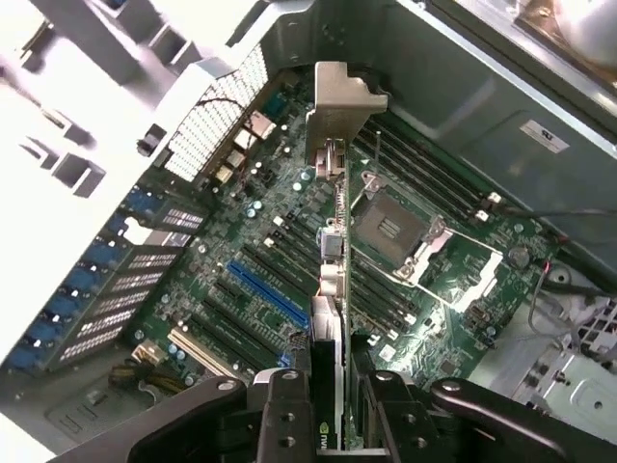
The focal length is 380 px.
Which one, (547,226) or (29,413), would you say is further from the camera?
(547,226)

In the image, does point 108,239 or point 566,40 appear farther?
point 566,40

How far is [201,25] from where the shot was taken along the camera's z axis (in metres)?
0.388

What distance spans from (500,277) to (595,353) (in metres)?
0.092

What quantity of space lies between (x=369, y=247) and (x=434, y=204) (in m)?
0.073

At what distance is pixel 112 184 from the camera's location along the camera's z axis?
210 millimetres

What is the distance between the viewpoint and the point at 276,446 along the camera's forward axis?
7.4 centimetres

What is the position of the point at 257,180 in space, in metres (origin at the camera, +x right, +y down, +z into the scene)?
(-0.047, -0.052, 0.359)

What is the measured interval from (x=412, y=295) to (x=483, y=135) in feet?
0.498

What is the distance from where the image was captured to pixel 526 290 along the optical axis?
355 millimetres

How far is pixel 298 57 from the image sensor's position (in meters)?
0.297

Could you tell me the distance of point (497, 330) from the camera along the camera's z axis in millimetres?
352

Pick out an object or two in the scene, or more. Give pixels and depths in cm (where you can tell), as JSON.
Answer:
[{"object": "silver bracket", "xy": [339, 101]}, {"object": "bare CPU socket", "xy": [395, 227], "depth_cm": 35.7}, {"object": "gpu", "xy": [333, 289], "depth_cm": 15.6}]

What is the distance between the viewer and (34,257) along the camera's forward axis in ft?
1.223

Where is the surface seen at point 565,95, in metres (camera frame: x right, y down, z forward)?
(0.146, -0.079, 0.212)

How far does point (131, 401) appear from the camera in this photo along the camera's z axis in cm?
29.3

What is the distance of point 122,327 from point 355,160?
0.265 m

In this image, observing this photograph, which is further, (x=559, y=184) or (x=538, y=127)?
(x=559, y=184)
